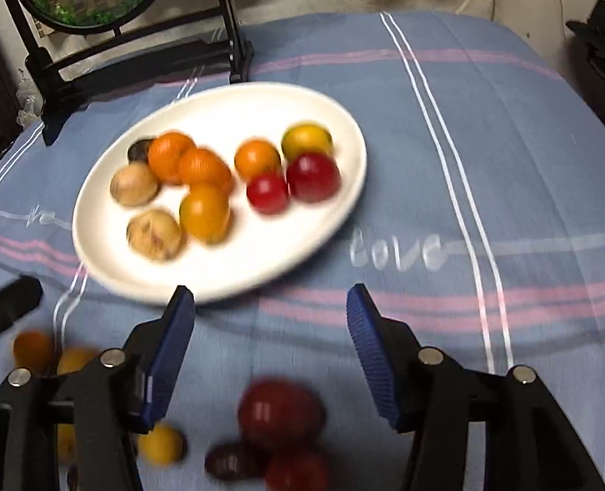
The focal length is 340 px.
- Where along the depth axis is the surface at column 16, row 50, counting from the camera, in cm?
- around 90.1 cm
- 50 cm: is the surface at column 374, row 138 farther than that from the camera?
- no
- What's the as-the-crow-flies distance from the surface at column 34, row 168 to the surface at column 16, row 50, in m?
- around 1.277 m
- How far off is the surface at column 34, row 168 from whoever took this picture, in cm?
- around 37.5 cm
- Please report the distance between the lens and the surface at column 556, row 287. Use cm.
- around 17.4 cm
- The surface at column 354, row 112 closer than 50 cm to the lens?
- yes
